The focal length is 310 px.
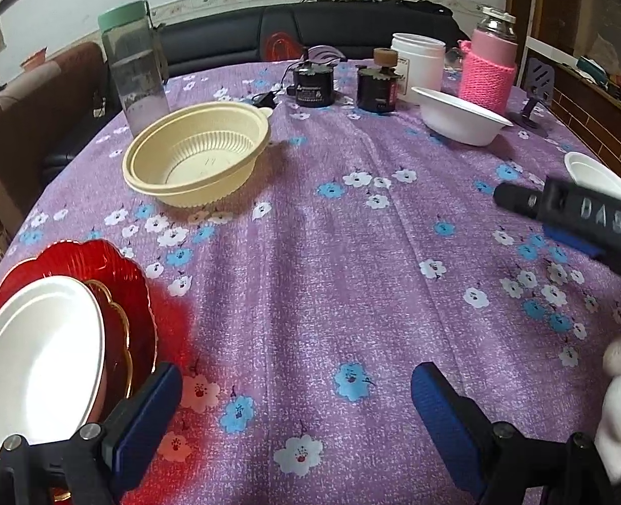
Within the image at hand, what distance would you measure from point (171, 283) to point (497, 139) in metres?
0.429

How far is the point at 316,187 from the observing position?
28.8cm

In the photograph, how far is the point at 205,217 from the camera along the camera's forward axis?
259 mm

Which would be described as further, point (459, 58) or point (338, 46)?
point (338, 46)

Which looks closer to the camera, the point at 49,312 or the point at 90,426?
the point at 90,426

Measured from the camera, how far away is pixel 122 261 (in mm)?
173

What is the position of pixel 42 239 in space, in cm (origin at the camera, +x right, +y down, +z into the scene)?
(-29.8, -2.3, 25.2)

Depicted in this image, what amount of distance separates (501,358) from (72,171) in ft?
1.756

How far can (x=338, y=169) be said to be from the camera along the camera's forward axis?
0.305m

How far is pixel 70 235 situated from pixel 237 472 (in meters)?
0.286

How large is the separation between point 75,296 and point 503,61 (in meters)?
0.533

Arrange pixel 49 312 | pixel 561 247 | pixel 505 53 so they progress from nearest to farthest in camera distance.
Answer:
pixel 49 312 < pixel 561 247 < pixel 505 53

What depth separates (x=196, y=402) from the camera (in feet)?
0.513

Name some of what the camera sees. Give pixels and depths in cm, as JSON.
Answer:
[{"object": "smaller gold-rimmed dish", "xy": [118, 322], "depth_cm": 16.1}]

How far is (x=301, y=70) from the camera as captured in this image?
392 mm

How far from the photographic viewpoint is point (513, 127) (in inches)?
15.65

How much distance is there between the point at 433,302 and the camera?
20.2 centimetres

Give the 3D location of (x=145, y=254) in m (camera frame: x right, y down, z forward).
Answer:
(-0.139, -0.001, 0.237)
